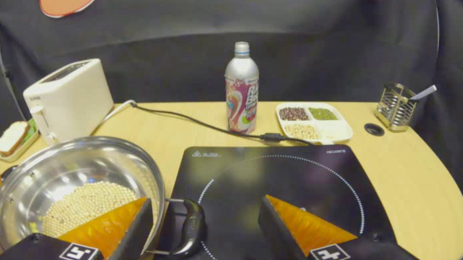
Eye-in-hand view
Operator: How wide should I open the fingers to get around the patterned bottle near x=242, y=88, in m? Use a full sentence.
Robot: From the image, the width of the patterned bottle near x=242, y=88 is estimated at 0.062 metres.
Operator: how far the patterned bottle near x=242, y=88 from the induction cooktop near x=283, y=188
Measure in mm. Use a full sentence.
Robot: distance from the patterned bottle near x=242, y=88 to the induction cooktop near x=283, y=188 is roughly 216 millimetres
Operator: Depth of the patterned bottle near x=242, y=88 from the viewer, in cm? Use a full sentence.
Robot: From the lens, the patterned bottle near x=242, y=88 is about 38.1 centimetres away.
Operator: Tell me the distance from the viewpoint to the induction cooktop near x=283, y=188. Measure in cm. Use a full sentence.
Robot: The depth of the induction cooktop near x=283, y=188 is 24.5 centimetres.
